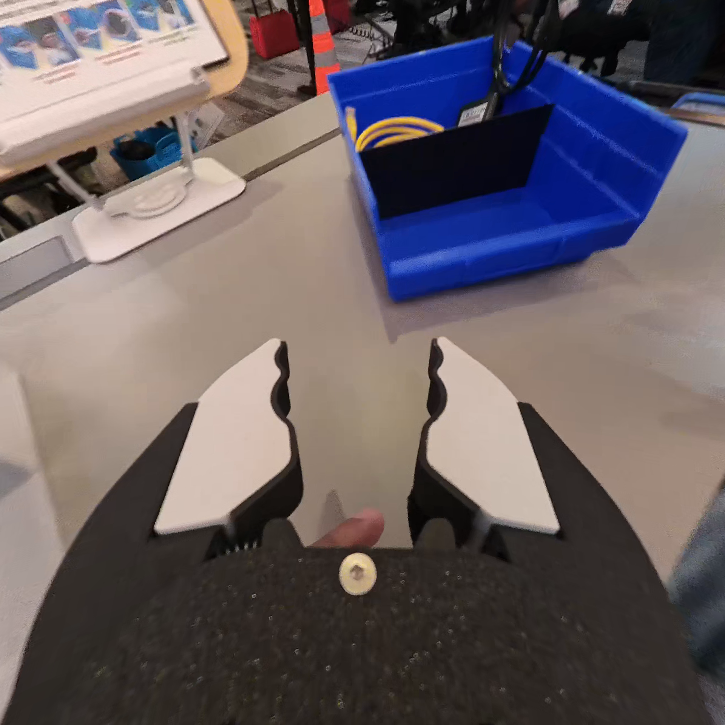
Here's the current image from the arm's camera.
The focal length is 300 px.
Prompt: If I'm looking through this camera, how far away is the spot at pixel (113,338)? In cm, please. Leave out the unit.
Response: 30.9

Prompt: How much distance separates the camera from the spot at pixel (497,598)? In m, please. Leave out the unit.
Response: 0.046

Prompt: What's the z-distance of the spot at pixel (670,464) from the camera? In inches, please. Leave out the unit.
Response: 7.4

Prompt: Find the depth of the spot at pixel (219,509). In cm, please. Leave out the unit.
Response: 6.2

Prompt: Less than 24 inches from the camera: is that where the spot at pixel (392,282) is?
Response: yes

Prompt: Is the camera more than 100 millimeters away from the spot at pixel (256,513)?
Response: no

